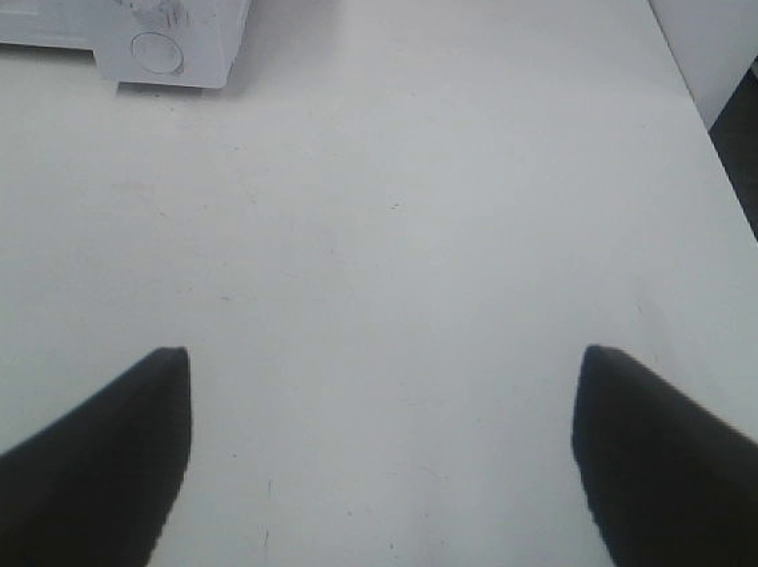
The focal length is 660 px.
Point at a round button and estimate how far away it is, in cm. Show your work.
Pixel: (156, 51)
Opposite edges: (132, 53), (181, 53)
Apparent size = 181 - 132 = 49 px
Real size ≈ 3.6 cm
Depth = focal length · real size / apparent size = 660 · 3.6 / 49 = 48.5 cm
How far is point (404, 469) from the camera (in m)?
0.354
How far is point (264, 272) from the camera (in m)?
0.427
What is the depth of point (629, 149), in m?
0.533
